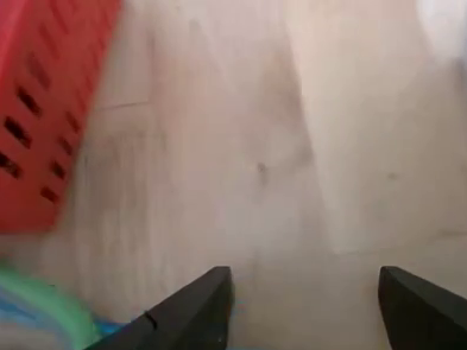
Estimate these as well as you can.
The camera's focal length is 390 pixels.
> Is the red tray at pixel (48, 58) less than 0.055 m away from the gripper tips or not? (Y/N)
N
